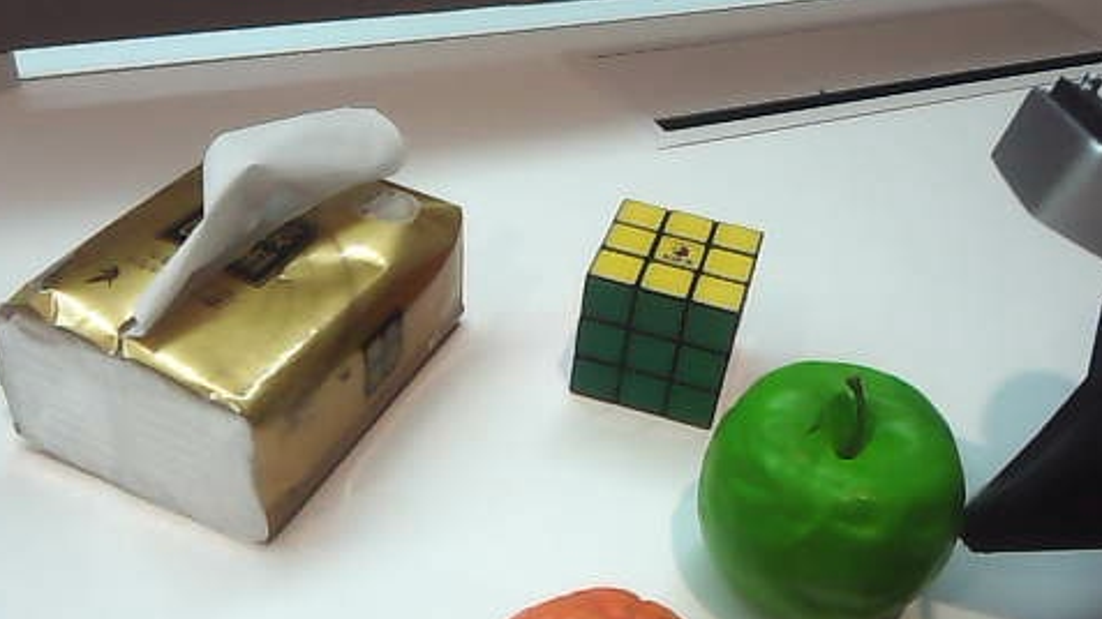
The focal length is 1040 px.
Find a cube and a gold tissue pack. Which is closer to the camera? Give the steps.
Cube: at (671, 273), depth ≈ 37.7 cm
Gold tissue pack: at (220, 414), depth ≈ 30.6 cm
Comparison: 30.6 < 37.7
Answer: gold tissue pack
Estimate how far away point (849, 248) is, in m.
0.509
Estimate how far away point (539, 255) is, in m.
0.476
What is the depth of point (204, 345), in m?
0.316
